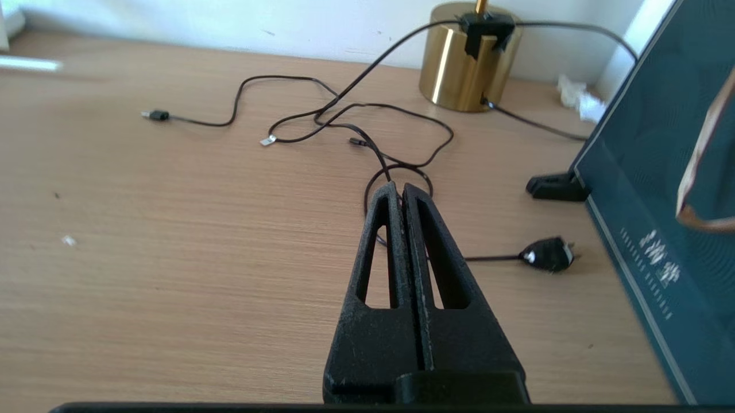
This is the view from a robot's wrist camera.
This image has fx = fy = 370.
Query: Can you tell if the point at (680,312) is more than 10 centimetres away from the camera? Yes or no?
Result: yes
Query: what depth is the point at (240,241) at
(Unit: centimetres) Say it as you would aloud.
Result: thirty-four centimetres
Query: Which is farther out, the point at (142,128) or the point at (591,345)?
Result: the point at (142,128)
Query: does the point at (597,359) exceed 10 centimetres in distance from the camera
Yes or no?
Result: yes
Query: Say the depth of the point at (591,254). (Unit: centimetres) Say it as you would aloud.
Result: thirty-seven centimetres
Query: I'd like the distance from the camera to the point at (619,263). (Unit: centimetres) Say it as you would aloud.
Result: thirty-five centimetres
